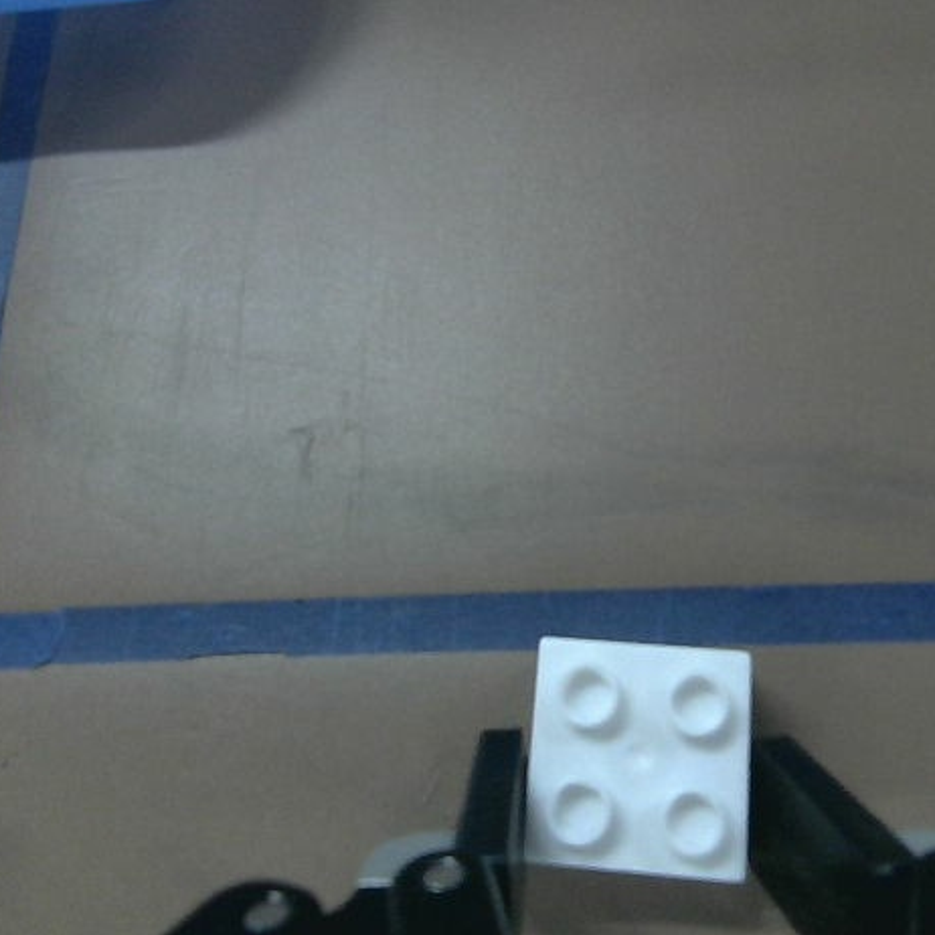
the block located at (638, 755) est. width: 3.1 centimetres.
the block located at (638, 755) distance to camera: 13.6 centimetres.
